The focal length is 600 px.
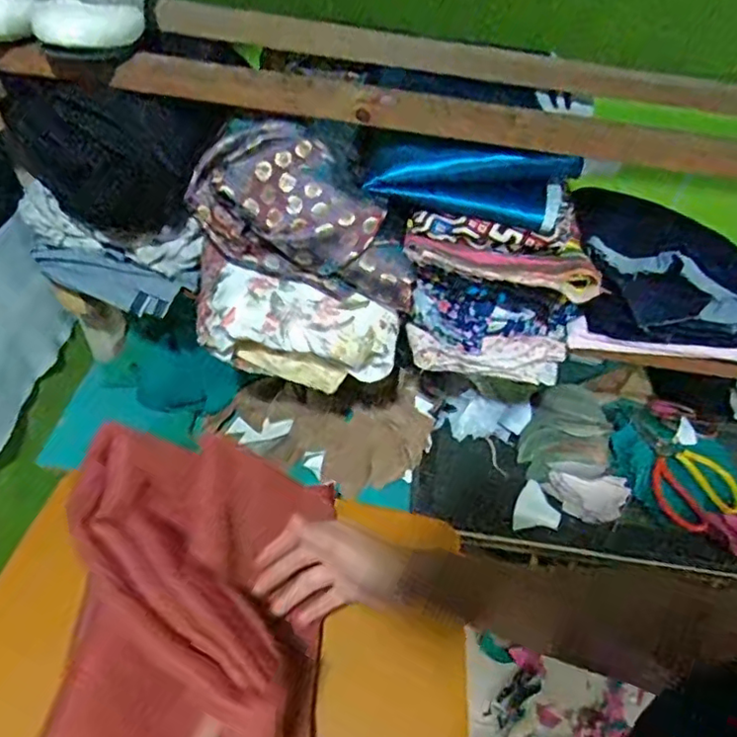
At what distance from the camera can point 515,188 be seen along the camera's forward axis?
0.610 metres

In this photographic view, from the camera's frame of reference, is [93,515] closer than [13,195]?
Yes

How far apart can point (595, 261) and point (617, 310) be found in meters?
0.063

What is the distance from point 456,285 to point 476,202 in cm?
8.4

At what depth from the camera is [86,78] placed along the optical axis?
1.781 ft

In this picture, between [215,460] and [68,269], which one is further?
[68,269]

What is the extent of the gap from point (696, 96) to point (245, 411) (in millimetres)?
690

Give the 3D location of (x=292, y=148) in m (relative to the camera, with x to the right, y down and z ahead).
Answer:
(-0.069, -0.202, 0.552)

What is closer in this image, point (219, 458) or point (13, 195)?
point (219, 458)

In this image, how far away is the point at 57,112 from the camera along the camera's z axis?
22.09 inches

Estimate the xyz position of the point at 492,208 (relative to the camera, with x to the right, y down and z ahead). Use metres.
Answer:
(0.121, -0.155, 0.585)

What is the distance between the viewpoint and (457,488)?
827 mm

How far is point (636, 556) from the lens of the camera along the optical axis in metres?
0.789

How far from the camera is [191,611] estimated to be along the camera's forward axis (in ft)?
1.338

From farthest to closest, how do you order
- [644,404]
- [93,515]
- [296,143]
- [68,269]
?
[644,404] → [68,269] → [296,143] → [93,515]

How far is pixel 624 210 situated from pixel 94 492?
0.686 meters

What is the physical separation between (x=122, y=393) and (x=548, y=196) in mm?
676

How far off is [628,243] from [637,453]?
0.977ft

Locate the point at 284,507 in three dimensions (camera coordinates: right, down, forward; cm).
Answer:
(-8.2, 13.4, 58.1)

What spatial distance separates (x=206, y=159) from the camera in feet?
1.807

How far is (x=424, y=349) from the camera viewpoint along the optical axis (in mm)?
656

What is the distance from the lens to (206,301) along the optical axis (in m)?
0.612

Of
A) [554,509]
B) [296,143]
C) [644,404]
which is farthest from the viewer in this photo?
[644,404]
